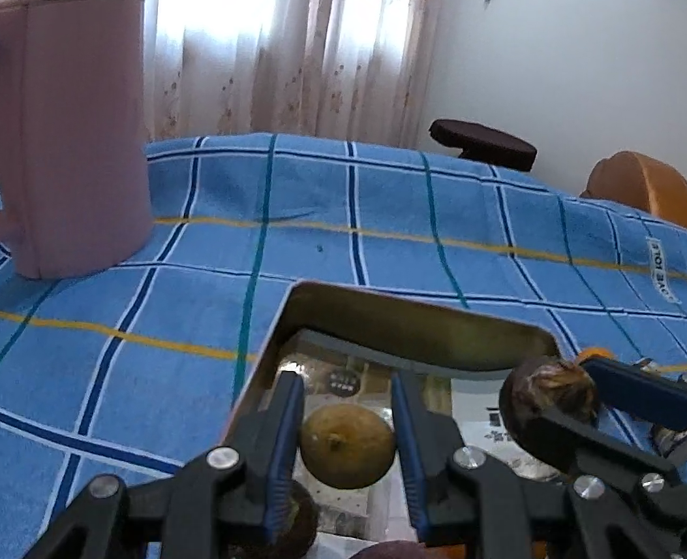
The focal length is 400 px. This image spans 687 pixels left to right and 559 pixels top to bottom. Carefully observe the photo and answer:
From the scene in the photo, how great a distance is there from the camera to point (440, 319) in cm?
20.8

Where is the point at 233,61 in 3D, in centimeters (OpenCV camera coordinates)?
(-32.6, -64.5, 102.6)

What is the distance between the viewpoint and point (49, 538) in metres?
0.046

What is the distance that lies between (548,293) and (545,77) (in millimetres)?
2334

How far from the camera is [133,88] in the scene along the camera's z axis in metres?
0.240

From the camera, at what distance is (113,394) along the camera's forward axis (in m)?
0.172

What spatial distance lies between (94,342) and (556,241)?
1.367ft

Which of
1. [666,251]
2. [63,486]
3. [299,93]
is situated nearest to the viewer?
[63,486]

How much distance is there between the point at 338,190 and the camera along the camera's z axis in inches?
14.33

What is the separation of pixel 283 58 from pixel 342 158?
1.045 metres

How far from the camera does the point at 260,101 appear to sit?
1.250 metres

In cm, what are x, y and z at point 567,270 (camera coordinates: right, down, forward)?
(22.7, -1.0, 35.9)

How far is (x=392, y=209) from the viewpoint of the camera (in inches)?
14.38

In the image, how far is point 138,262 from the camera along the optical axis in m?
0.276

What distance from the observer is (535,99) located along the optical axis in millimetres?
2078

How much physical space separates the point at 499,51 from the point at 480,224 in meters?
2.315

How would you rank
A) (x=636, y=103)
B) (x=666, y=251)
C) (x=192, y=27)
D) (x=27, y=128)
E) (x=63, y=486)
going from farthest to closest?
(x=636, y=103)
(x=192, y=27)
(x=666, y=251)
(x=27, y=128)
(x=63, y=486)

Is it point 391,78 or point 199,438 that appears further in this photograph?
point 391,78

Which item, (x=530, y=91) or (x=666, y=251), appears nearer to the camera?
(x=666, y=251)

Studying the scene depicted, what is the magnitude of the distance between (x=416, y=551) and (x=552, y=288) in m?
0.292

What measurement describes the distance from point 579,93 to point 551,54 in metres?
0.288

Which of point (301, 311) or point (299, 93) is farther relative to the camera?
point (299, 93)

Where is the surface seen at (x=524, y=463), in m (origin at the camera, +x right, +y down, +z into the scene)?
(0.091, 0.092, 0.170)
